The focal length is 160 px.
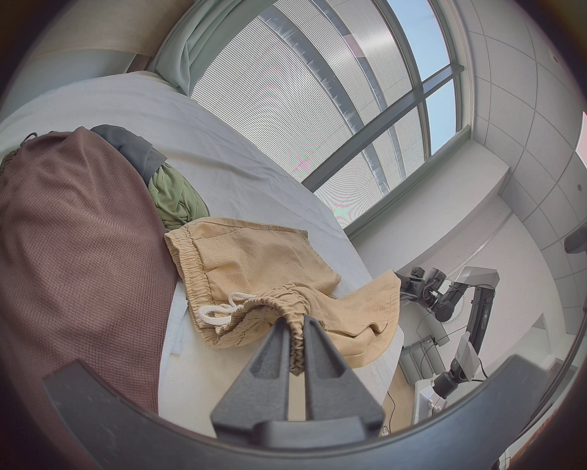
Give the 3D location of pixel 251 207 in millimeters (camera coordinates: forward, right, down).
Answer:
(425, -117, -76)

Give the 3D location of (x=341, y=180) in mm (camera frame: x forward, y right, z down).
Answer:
(1580, 504, -585)

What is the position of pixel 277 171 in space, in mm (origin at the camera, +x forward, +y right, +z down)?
(958, -103, -408)

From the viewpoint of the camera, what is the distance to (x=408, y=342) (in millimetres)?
1828

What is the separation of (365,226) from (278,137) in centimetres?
166.7

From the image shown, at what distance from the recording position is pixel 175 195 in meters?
0.195

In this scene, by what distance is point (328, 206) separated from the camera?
5.934 ft

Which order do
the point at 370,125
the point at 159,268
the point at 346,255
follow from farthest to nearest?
the point at 370,125 > the point at 346,255 > the point at 159,268

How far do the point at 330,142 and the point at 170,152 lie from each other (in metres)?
1.397

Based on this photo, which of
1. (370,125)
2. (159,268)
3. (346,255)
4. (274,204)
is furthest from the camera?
(370,125)

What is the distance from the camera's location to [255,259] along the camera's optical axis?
0.922 ft

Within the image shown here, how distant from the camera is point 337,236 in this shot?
110.3 cm

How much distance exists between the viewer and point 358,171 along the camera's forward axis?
1556 mm

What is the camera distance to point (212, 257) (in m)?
0.199

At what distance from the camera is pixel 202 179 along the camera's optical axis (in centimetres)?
32.7

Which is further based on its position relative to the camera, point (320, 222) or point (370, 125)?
point (370, 125)

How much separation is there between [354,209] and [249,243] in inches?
76.18

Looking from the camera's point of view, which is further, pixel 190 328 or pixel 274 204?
pixel 274 204

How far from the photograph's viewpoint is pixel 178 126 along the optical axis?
1.186ft

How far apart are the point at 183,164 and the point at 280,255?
1.016ft

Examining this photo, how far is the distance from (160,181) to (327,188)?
1592mm

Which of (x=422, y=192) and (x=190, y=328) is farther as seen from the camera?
(x=422, y=192)

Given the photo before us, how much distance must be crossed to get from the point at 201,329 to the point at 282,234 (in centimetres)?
32.0
